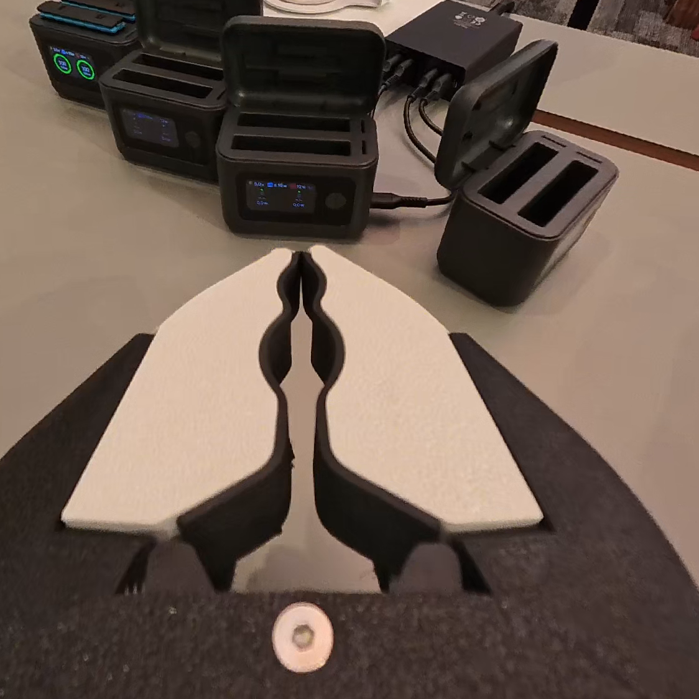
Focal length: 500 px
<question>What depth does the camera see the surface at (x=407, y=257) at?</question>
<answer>258mm</answer>
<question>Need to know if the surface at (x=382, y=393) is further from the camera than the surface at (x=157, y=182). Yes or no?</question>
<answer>no</answer>
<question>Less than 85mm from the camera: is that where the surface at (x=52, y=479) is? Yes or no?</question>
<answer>yes</answer>
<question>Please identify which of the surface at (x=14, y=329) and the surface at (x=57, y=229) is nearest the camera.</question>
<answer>the surface at (x=14, y=329)</answer>
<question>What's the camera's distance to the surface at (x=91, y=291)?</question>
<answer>225mm</answer>
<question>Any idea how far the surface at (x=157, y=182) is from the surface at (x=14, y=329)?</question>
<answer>114mm</answer>
